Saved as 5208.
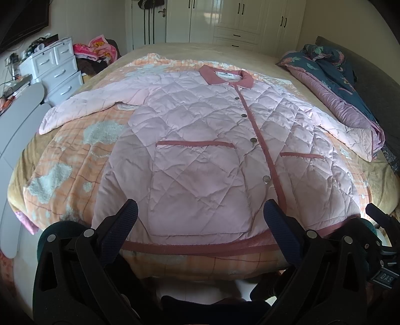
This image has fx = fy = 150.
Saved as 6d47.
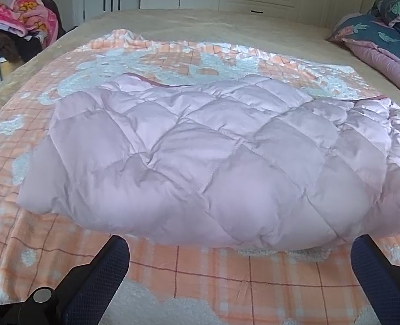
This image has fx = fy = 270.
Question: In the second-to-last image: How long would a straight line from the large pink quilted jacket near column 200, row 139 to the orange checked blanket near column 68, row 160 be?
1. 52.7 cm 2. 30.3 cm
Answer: 2

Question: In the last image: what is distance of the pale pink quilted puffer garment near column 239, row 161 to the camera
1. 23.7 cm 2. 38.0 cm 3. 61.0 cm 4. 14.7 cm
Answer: 1

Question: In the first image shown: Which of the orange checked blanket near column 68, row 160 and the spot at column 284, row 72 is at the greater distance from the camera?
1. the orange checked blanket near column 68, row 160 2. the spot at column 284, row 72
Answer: 2

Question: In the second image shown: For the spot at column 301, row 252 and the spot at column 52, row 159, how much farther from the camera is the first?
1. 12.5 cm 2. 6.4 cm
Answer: 2

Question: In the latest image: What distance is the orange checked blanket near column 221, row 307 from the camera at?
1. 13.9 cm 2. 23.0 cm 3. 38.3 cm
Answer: 2

